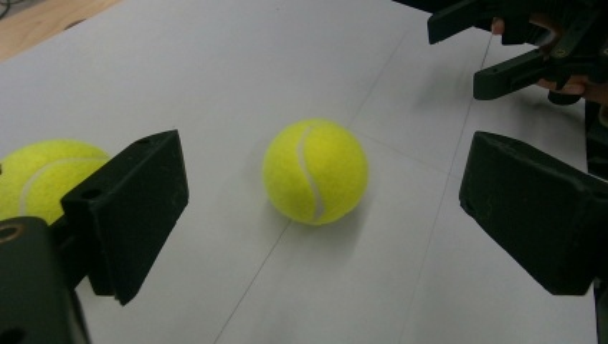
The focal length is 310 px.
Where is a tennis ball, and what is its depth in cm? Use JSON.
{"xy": [316, 161], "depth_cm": 17.0}
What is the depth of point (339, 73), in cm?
31.6
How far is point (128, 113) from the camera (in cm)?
25.6
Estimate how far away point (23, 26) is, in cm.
34.4
